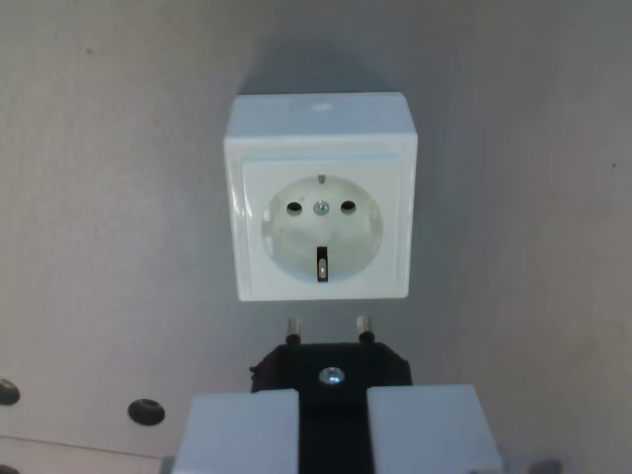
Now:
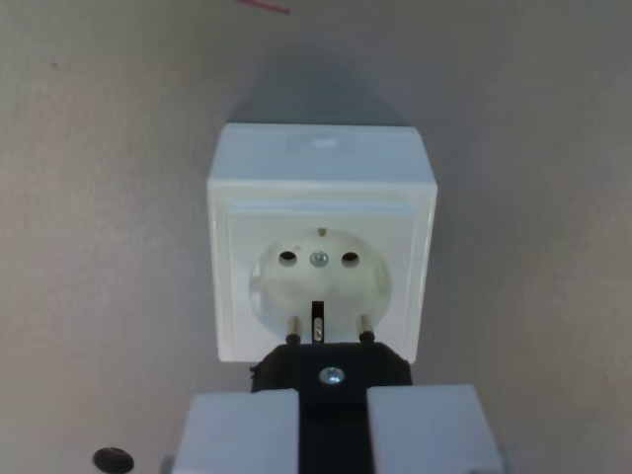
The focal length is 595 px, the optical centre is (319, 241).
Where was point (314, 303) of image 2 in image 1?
[319, 248]
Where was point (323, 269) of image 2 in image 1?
[325, 217]
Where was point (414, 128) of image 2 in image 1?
[400, 93]
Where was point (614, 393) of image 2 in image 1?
[597, 333]
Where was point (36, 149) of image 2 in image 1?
[74, 126]
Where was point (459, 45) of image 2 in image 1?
[436, 19]
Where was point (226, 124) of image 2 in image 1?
[237, 96]
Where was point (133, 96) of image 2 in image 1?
[157, 75]
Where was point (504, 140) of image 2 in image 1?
[481, 102]
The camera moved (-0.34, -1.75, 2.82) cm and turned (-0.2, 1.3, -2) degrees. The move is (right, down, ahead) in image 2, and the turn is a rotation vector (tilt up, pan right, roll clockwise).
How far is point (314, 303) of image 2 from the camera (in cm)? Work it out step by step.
Same point in image 1: (319, 248)
Lens distortion: small
Corrected for the turn = (319, 248) rotated by (0.2, -1.3, 2) degrees = (305, 246)
Shift in y = 246 - 303 = -57 px
Pixels from centre = 246 - 241 = 5 px
Depth = (focal length * move down - pixels from centre * move ahead) / shift = (595 * (-1.75) - 5 * 2.82) / (-57) = (-1041.25 - 14.1) / (-57) = -1055.35 / (-57) = 18.5 cm
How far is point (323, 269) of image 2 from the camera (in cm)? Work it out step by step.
Same point in image 1: (325, 217)
Lens distortion: small
Corrected for the turn = (325, 217) rotated by (0.2, -1.3, 2) degrees = (312, 215)
Shift in y = 215 - 269 = -54 px
Pixels from centre = 215 - 241 = -26 px
Depth = (focal length * move down - pixels from centre * move ahead) / shift = (595 * (-1.75) - (-26) * 2.82) / (-54) = (-1041.25 - (-73.32)) / (-54) = -967.93 / (-54) = 17.9 cm
